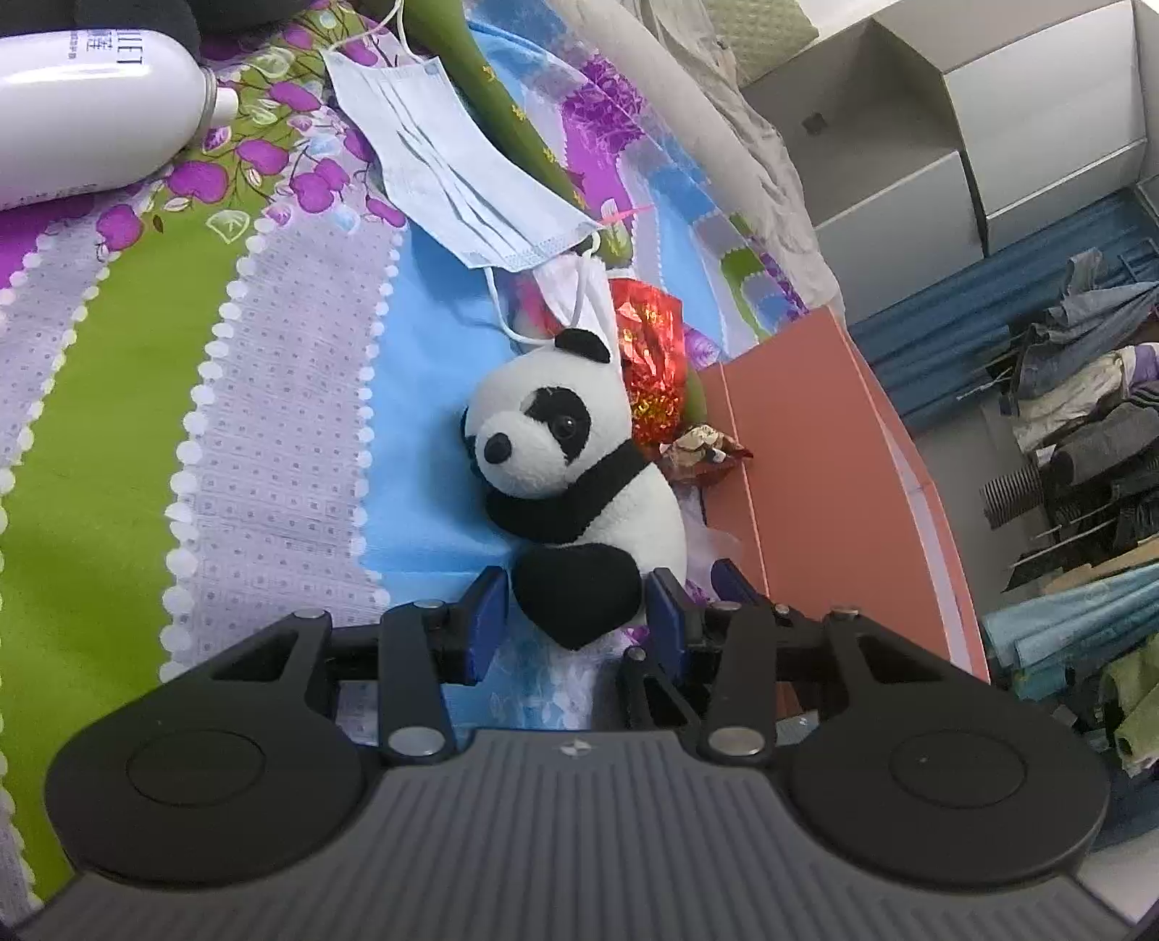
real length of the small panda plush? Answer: 9.2 centimeters.
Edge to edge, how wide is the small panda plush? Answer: 5.6 centimeters.
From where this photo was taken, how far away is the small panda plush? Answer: 17.0 centimeters.
